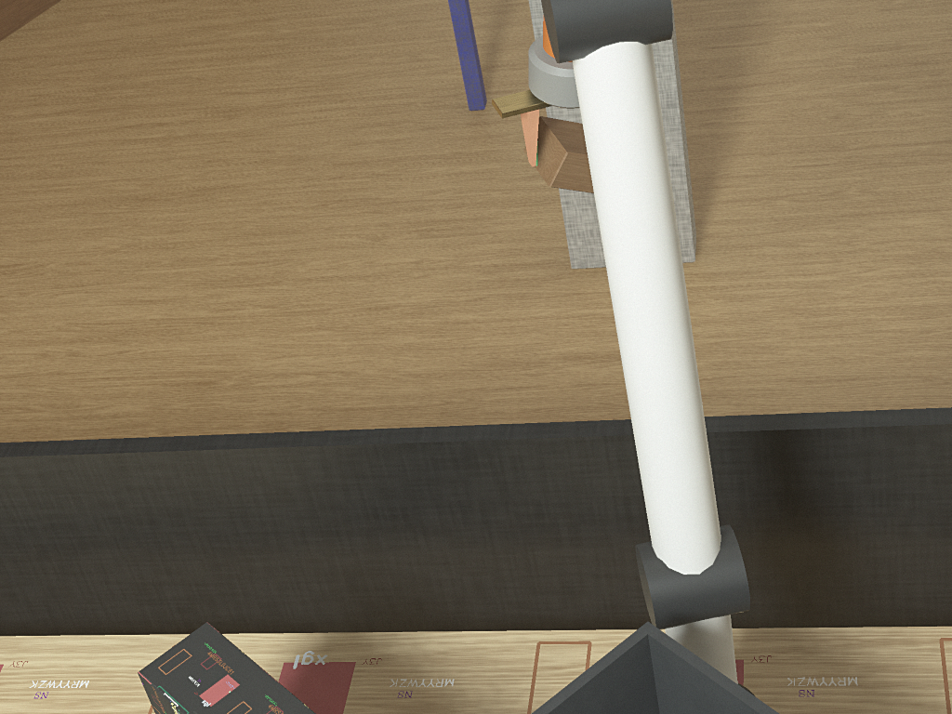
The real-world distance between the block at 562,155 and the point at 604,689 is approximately 49 cm.
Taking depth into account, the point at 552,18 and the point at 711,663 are 49 cm apart.
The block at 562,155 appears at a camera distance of 138 cm.
